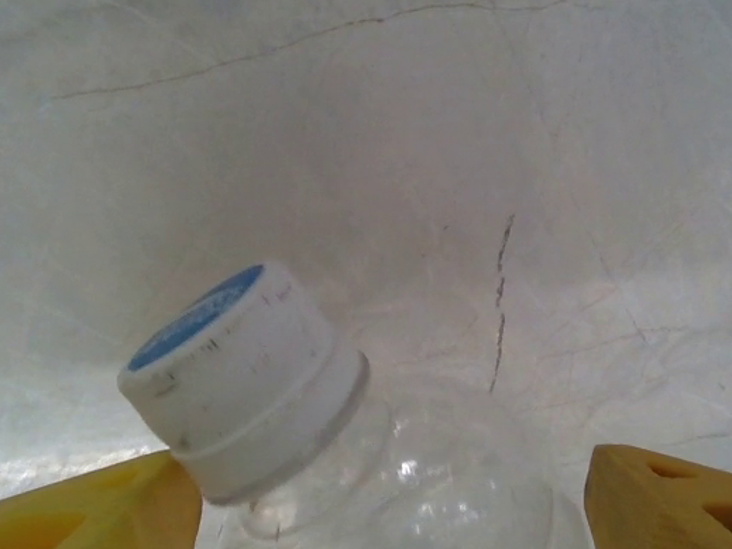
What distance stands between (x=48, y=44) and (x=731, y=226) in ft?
0.487

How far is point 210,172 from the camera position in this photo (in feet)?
0.353

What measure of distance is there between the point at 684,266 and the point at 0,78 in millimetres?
147

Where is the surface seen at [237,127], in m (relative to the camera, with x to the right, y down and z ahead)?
(-0.024, -0.028, 0.106)

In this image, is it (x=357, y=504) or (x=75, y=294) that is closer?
(x=75, y=294)

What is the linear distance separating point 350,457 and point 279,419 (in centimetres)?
5.3

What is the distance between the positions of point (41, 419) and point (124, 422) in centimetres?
1.6

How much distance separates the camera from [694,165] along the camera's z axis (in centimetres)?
12.2

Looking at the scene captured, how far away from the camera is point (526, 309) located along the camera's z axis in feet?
0.412

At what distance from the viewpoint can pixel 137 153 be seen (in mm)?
105

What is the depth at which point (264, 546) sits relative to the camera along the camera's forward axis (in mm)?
130

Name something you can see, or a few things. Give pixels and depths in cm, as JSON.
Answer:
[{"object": "blue-topped cap", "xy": [229, 354], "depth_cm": 7.7}]

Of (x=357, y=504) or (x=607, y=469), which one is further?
(x=357, y=504)

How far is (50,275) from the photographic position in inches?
4.27

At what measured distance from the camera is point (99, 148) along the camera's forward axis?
104 mm

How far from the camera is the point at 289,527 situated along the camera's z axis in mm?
129

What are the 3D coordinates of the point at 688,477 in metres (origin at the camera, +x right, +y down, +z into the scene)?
(0.045, 0.028, 0.075)

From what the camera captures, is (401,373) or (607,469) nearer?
(607,469)
